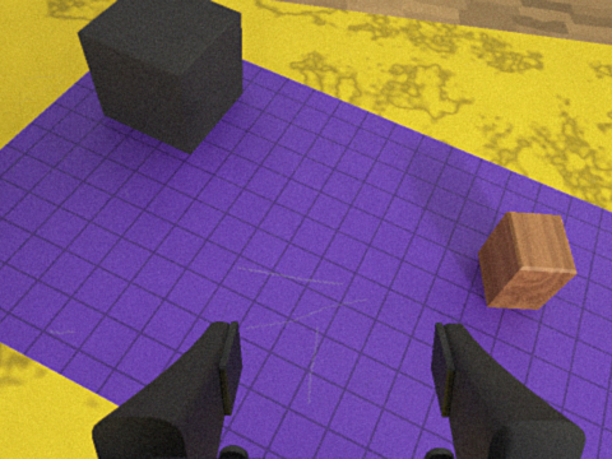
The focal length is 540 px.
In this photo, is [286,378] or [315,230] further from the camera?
[315,230]

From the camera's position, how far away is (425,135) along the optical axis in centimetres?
31.1

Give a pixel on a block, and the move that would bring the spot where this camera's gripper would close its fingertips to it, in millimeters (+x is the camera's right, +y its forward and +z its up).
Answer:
(525,260), offset (84, 83, 17)

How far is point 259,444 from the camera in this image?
213 millimetres

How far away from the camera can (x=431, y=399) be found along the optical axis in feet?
0.747

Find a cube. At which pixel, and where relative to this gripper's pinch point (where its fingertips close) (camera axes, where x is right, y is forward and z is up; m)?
(166, 66), offset (-0.071, 0.104, 0.103)

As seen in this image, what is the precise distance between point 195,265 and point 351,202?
0.282 feet

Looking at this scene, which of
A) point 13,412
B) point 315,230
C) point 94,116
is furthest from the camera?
point 94,116

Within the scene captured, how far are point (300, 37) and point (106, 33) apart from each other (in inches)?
5.33

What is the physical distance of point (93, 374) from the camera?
223 millimetres

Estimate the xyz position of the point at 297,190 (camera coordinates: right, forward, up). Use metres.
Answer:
(-0.004, 0.282, 0.020)

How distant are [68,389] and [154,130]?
135mm

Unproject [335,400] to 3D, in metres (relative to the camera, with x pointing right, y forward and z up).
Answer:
(0.013, 0.224, -0.072)

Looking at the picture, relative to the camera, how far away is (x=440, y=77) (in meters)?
0.340

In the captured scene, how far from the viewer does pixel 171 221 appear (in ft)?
0.870

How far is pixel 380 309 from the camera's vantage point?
0.815 ft

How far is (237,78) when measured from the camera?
30.0 centimetres

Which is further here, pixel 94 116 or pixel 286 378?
pixel 94 116

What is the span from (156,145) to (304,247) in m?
0.099
